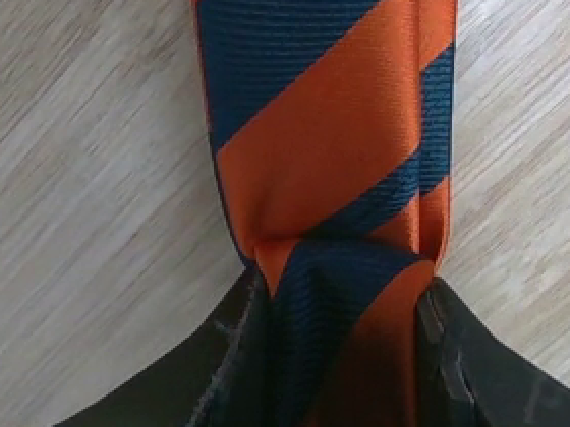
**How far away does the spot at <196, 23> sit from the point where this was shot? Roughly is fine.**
around 0.13 m

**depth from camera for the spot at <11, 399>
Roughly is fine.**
around 0.17 m

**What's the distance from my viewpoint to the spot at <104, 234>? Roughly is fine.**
around 0.15 m

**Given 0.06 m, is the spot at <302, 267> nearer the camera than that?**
no

